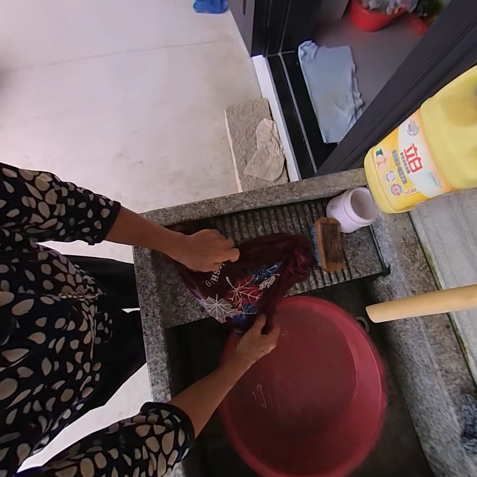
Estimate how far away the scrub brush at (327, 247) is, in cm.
49.7
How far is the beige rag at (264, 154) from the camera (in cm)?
117.7
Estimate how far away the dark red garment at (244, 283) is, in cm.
44.9
